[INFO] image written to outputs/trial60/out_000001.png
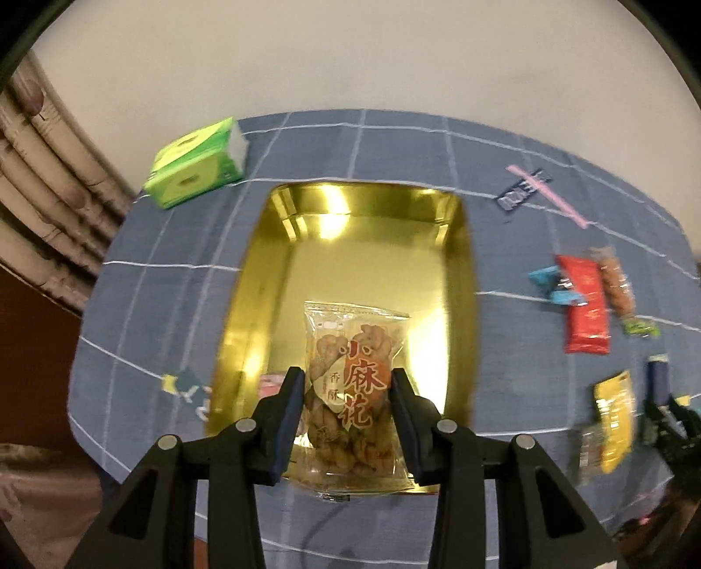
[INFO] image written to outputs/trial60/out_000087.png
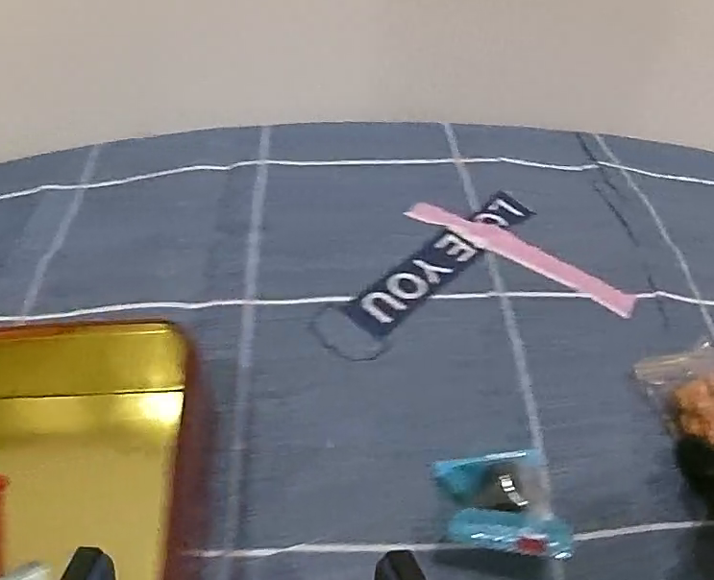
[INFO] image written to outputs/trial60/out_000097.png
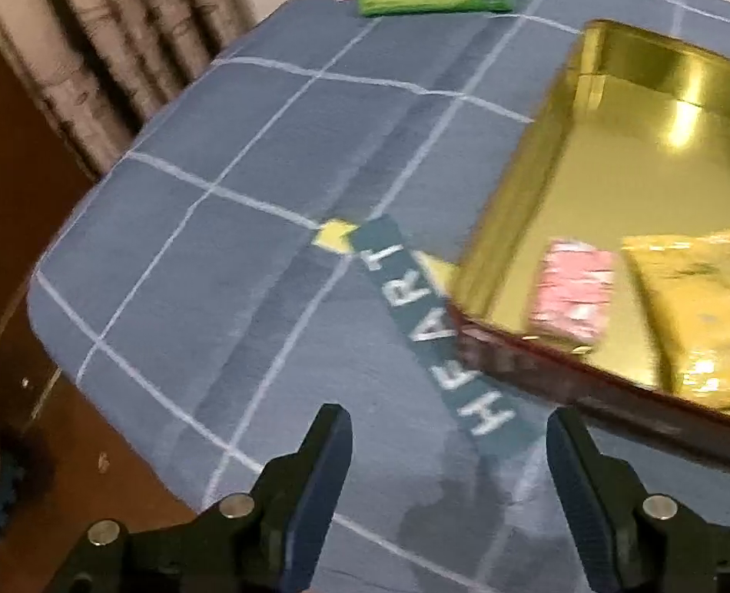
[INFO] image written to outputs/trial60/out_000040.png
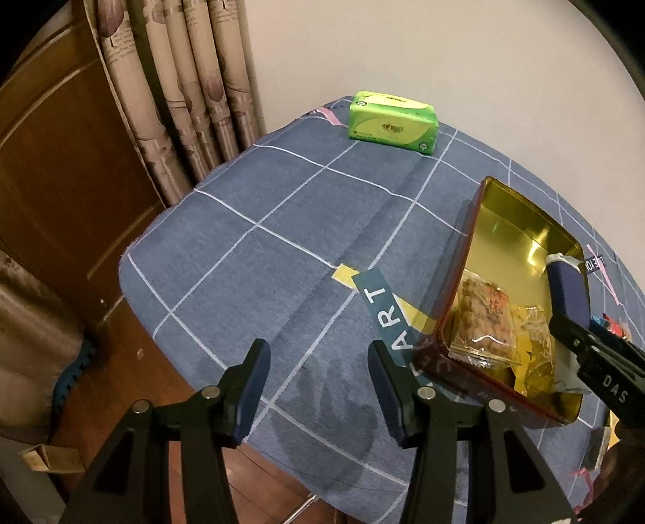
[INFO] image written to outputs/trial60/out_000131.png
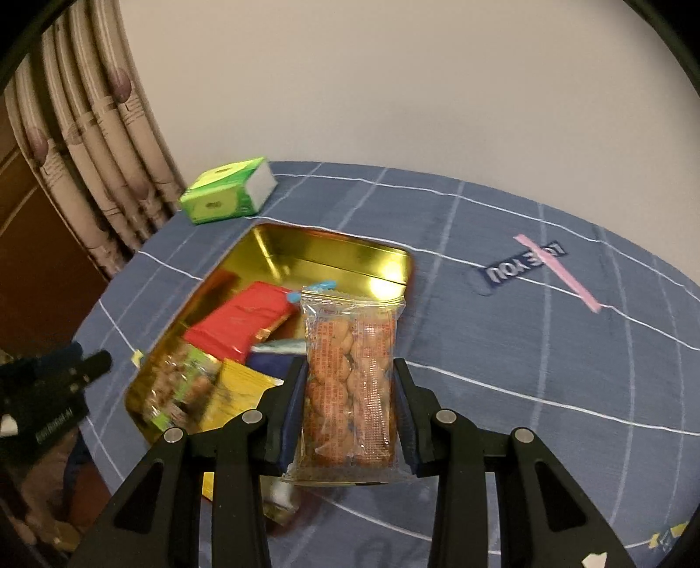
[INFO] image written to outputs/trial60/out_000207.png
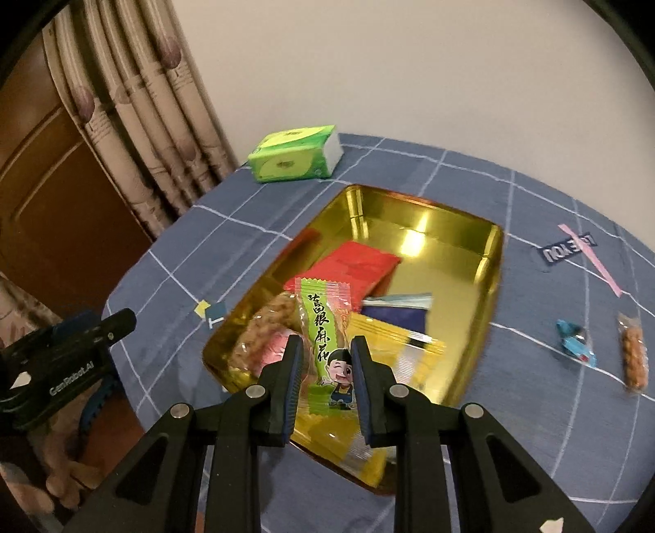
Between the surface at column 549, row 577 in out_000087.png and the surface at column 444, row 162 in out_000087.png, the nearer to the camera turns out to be the surface at column 549, row 577 in out_000087.png.
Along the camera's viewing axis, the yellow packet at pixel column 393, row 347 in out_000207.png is 6 inches out.
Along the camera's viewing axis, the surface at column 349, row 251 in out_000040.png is 9 inches out.
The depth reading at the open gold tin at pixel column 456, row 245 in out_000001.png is 9 inches.
